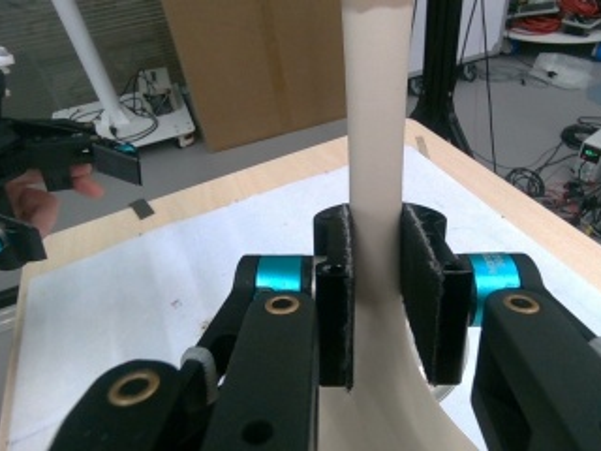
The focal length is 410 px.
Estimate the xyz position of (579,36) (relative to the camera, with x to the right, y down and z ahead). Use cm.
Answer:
(159.1, -107.9, 218.7)

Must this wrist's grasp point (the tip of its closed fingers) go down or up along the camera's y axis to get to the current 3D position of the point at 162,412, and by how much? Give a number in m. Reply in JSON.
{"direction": "down", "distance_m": 0.016}

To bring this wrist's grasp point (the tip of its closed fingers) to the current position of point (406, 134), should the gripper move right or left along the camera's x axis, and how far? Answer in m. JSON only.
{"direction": "right", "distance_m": 0.149}

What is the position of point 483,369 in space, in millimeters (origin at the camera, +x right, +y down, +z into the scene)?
(32, 25, 69)

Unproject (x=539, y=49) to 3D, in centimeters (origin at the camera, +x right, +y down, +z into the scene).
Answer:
(150.7, -110.7, 243.6)

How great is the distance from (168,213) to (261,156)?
4.494ft

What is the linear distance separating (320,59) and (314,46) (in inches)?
2.58

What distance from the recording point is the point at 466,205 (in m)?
0.470

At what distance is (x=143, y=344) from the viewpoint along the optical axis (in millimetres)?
390

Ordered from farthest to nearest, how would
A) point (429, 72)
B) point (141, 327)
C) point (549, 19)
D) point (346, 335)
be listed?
point (549, 19) > point (429, 72) > point (141, 327) > point (346, 335)

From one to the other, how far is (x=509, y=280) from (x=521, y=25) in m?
2.889

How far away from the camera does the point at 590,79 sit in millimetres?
2078

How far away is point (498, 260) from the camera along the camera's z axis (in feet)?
0.262

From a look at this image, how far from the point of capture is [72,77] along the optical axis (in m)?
2.357

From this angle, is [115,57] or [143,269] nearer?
[143,269]

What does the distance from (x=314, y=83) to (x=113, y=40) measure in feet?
3.817

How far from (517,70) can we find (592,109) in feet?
1.882

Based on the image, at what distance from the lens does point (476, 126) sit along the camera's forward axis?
1.880 meters

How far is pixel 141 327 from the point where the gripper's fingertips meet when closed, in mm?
352

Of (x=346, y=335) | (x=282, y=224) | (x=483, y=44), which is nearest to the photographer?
(x=346, y=335)

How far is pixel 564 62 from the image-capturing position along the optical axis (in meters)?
2.200

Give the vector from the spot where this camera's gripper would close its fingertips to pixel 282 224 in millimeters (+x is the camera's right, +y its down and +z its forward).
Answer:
(-38, -7, 381)

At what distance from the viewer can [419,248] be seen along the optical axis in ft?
0.286

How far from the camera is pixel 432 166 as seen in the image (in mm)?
538

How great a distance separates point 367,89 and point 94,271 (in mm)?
464

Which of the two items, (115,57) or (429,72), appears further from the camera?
(115,57)

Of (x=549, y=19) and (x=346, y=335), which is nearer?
(x=346, y=335)
